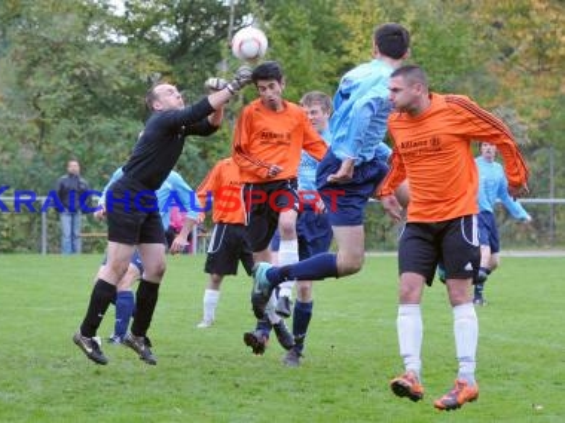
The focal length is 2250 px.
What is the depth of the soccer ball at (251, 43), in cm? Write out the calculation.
Endpoints: (231, 43), (268, 43)
True span ≈ 24.7 cm
Span in the image = 268 − 231 = 37 px
Depth = focal length × true span ÷ span in the image = 2250 × 24.7 ÷ 37 = 1502.0 cm
